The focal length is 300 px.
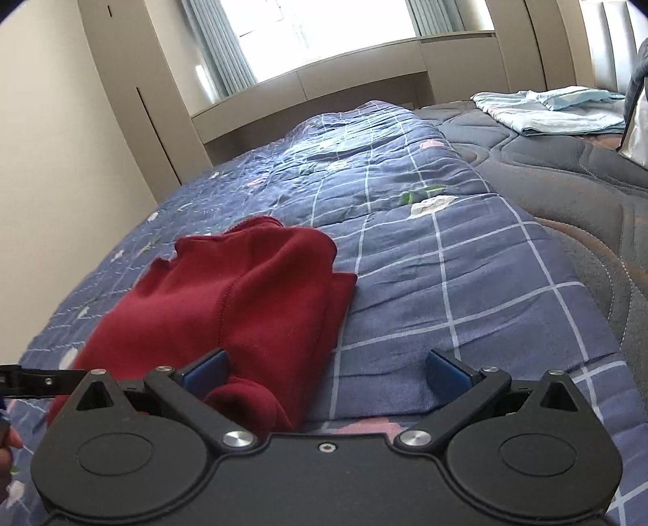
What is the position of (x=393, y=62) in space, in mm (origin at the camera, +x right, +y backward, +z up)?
(346, -1279, 1142)

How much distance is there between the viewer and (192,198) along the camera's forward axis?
83.3 cm

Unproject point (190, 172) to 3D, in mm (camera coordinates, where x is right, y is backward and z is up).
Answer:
(-891, -1736, 688)

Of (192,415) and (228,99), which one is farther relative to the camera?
(228,99)

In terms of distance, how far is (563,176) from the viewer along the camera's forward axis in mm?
312

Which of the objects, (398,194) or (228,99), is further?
(228,99)

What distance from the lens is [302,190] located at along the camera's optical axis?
1.451 feet

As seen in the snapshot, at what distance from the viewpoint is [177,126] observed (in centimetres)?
155.1

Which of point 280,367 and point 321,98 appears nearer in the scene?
point 280,367

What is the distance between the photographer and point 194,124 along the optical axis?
1.56m

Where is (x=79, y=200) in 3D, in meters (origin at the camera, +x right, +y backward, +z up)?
(-1.408, -1.239, 0.441)

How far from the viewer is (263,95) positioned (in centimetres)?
144.5

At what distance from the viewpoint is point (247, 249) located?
22.9 cm

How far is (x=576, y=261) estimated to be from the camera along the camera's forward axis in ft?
0.65

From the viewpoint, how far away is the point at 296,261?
191mm

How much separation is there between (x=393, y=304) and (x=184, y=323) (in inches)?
5.22

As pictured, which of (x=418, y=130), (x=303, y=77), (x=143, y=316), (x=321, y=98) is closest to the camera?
(x=143, y=316)

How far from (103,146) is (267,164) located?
4.887ft

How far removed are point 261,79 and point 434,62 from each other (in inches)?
48.05

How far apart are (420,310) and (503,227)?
0.10 m

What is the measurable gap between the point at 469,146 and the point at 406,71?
1167 mm

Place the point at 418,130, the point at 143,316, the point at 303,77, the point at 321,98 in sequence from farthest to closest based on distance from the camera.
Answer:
the point at 321,98, the point at 303,77, the point at 418,130, the point at 143,316

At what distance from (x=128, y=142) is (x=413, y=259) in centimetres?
220.4
